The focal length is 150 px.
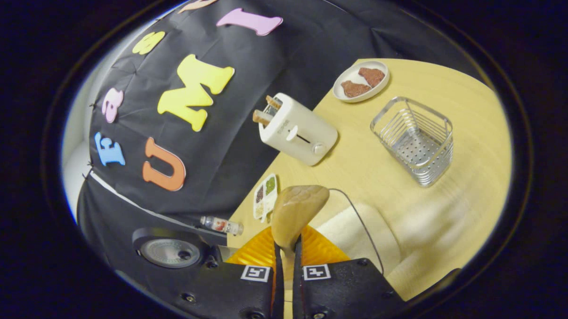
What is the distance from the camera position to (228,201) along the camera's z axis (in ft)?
2.588

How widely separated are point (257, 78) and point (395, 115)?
0.523m

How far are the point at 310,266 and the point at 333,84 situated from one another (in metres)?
0.706

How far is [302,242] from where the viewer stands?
0.327ft

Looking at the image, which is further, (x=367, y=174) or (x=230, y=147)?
(x=230, y=147)

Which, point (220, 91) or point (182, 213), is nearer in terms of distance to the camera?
point (220, 91)

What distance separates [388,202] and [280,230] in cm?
20.1

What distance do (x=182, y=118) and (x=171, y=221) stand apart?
0.714 meters

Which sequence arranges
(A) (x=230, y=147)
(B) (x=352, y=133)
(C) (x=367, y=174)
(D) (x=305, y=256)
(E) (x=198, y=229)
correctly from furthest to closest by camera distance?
(E) (x=198, y=229) → (A) (x=230, y=147) → (B) (x=352, y=133) → (C) (x=367, y=174) → (D) (x=305, y=256)

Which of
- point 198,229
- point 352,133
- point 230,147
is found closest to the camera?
point 352,133

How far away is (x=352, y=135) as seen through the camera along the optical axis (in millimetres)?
338

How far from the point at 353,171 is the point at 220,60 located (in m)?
0.682

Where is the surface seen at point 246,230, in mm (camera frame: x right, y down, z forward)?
(-157, 330, 548)

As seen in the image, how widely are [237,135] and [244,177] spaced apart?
9.69 inches

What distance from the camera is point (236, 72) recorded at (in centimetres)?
50.8

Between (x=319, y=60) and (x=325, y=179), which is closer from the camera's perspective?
(x=325, y=179)

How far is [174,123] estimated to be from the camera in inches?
22.36

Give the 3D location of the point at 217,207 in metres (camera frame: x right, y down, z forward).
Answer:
(-0.390, 0.316, 0.791)

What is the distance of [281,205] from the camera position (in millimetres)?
88

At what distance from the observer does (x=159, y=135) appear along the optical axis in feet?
1.857

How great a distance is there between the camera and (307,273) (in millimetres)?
58

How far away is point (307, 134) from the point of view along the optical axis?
0.319 metres

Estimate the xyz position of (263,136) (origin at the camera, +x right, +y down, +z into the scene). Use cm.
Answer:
(-4.6, -5.9, 33.1)
